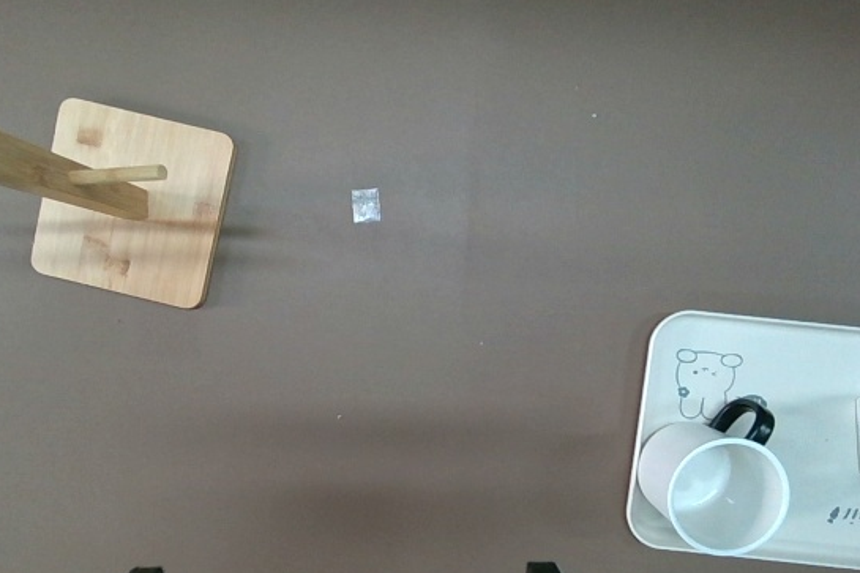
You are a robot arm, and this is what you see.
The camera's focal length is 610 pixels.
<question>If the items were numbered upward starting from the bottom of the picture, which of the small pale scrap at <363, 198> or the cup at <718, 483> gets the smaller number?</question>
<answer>The cup.</answer>
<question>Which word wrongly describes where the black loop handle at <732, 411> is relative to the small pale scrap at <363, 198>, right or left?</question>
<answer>Left.</answer>
